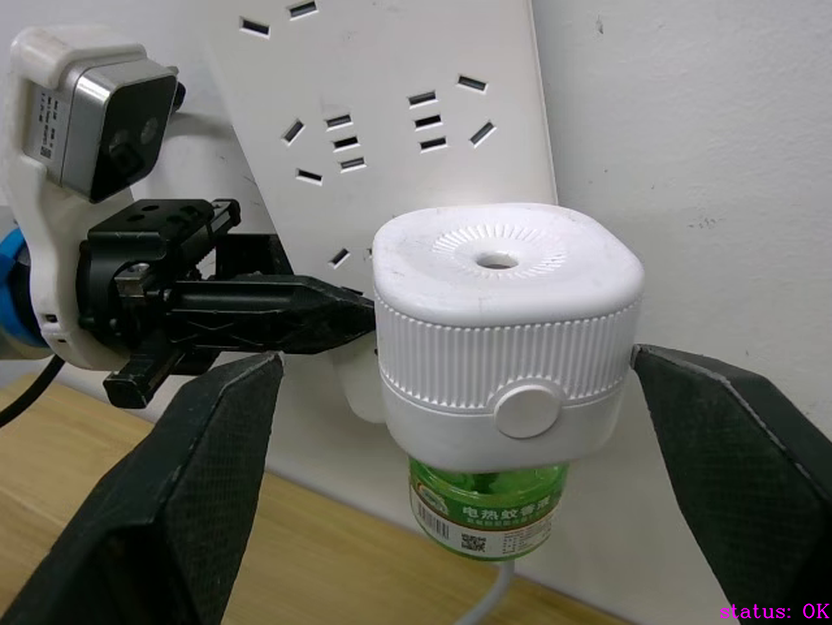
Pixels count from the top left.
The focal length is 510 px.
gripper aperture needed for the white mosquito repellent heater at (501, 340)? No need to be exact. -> Roughly 51 mm
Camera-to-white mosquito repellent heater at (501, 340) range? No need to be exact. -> Roughly 91 mm
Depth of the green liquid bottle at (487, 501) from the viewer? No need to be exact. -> Roughly 125 mm
